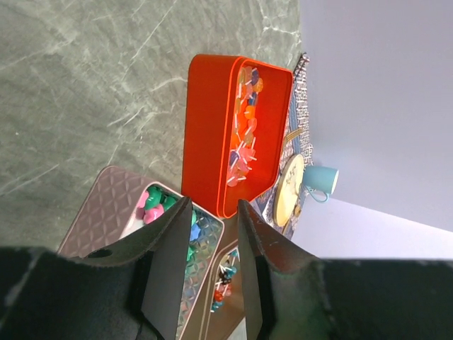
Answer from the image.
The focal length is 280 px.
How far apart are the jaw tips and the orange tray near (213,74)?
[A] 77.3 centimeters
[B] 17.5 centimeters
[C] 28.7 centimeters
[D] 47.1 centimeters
[B]
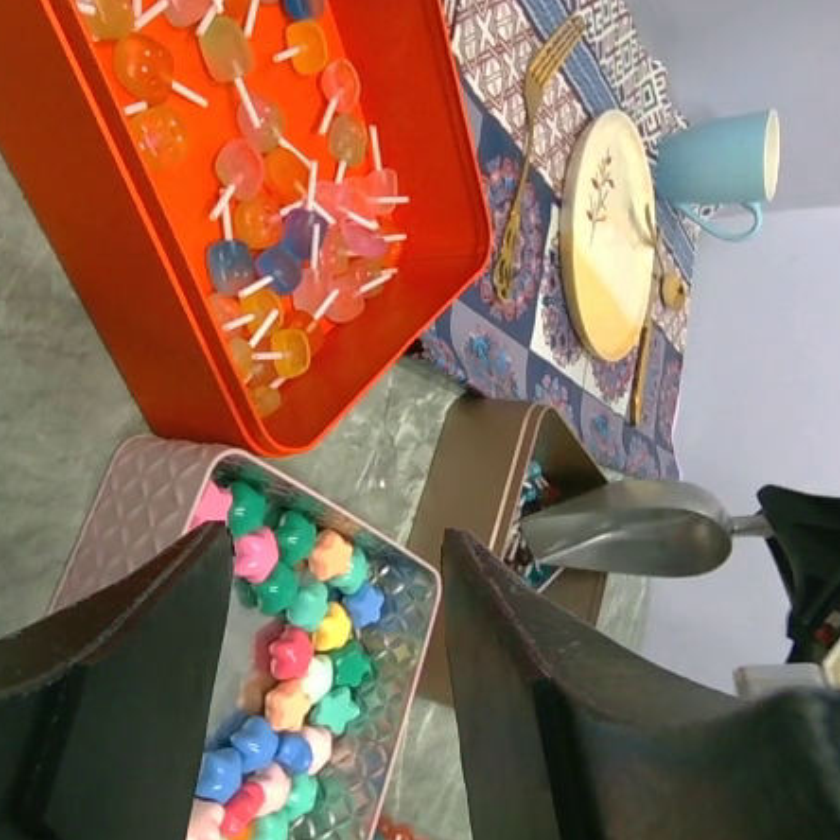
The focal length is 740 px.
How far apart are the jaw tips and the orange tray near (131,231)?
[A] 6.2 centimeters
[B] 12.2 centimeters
[B]
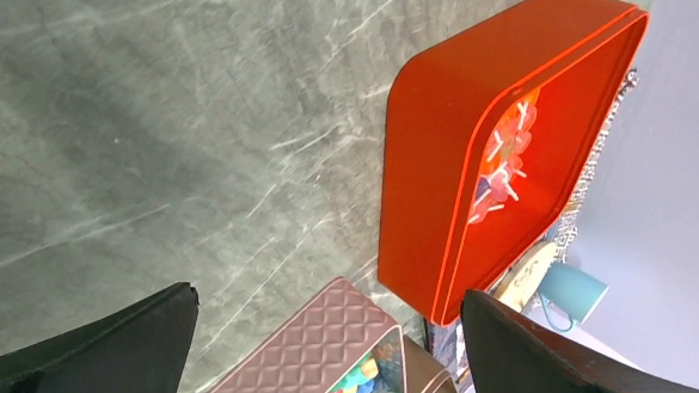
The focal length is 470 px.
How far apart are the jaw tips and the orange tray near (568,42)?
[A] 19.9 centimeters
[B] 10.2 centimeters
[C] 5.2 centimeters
[A]
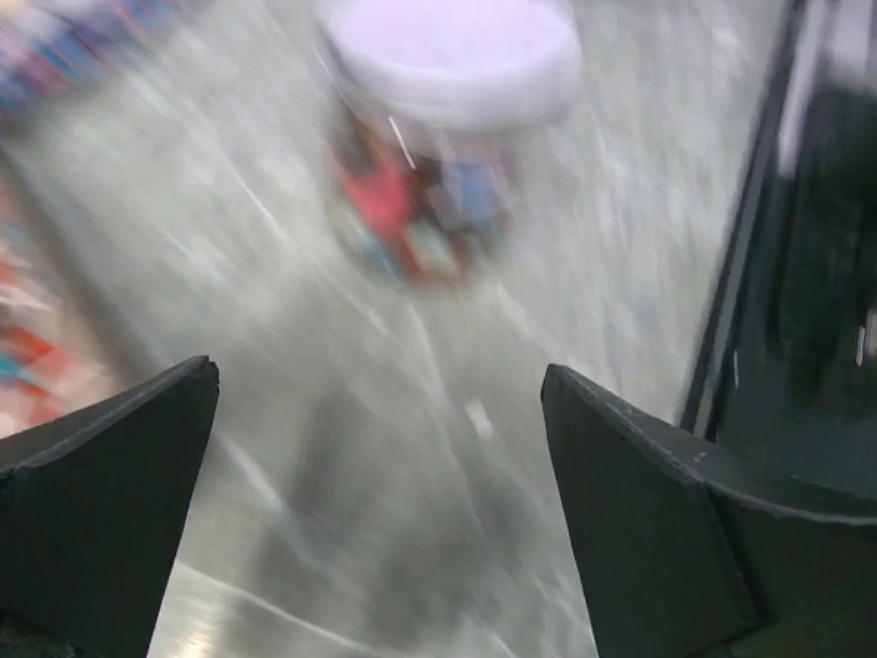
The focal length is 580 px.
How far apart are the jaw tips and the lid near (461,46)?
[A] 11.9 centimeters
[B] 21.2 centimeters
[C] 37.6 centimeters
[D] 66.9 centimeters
[A]
